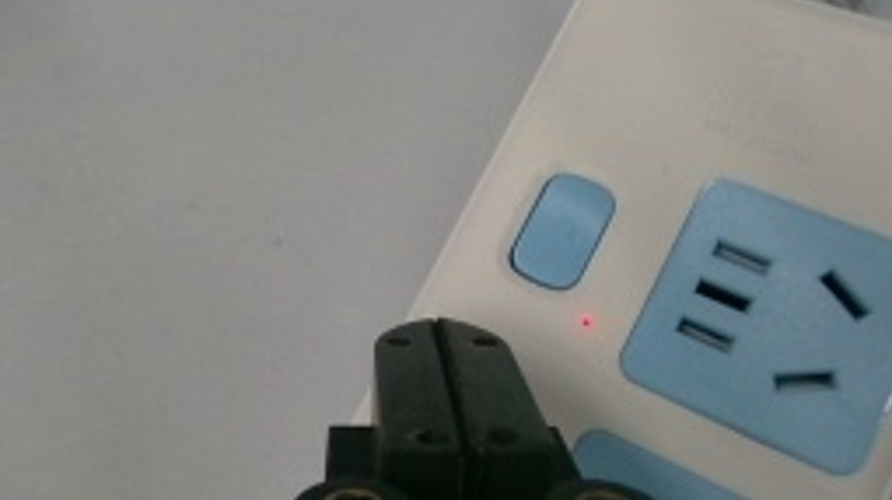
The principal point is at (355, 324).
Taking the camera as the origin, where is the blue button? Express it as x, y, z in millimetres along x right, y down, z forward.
(32, -15, 117)
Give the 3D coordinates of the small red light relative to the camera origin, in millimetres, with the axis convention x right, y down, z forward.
(34, 0, 113)
